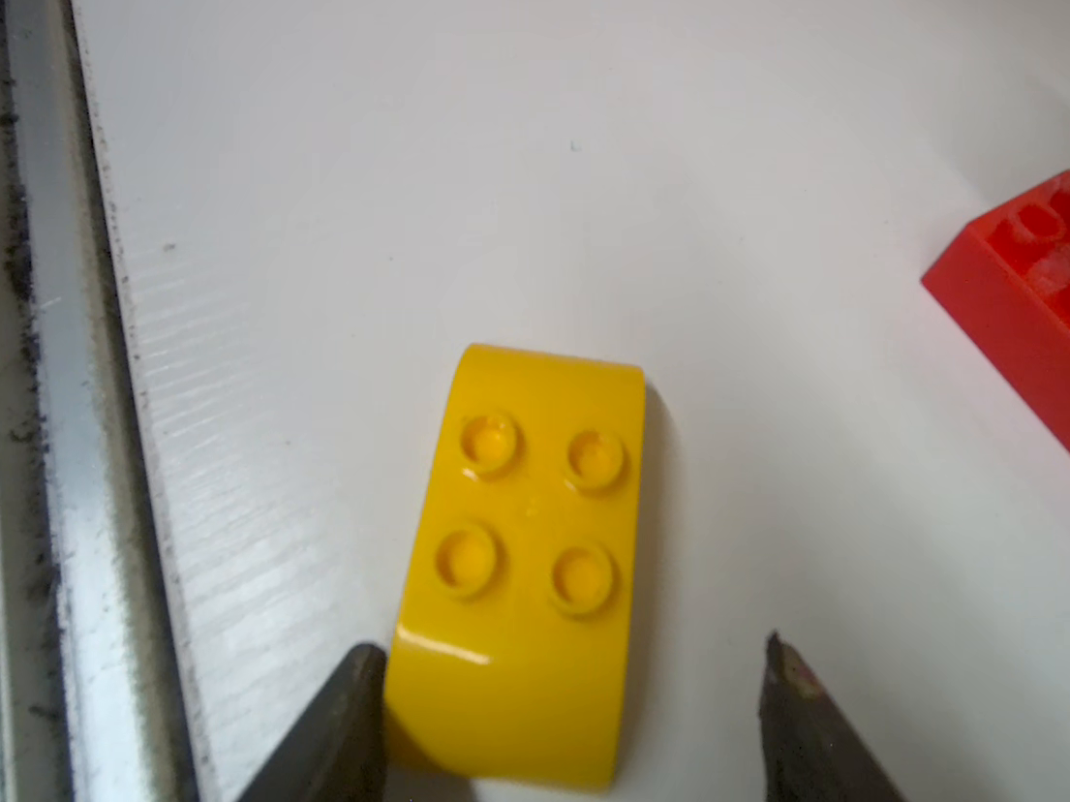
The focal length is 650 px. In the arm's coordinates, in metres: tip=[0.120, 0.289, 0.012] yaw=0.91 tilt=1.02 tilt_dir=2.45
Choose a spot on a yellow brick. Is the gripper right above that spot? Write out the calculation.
Yellow brick: pixel (522, 555)
Spot straight below the gripper: (579, 691)
Offset right in the picture ≈ -0.009 m
Offset up in the picture ≈ 0.015 m
Picture right, in the arm's axes = (cos(yaw), sin(yaw)) = (cos(0.91), sin(0.91)) = (0.614, 0.790)
Picture up, in the arm's axes = (-sin(yaw), cos(yaw)) = (-0.790, 0.614)
Move = offset right × picture right + offset up × picture up = -0.009 × (0.614, 0.790) + 0.015 × (-0.790, 0.614) = (-0.017, 0.002) m
Goal = tip + move = (0.120, 0.289) + (-0.017, 0.002) = (0.103, 0.291) m
Distance to move = √((-0.017)² + 0.002²) = 0.017 m
Lined up (within 0.02 m)? 0.017 < 0.02, so yes
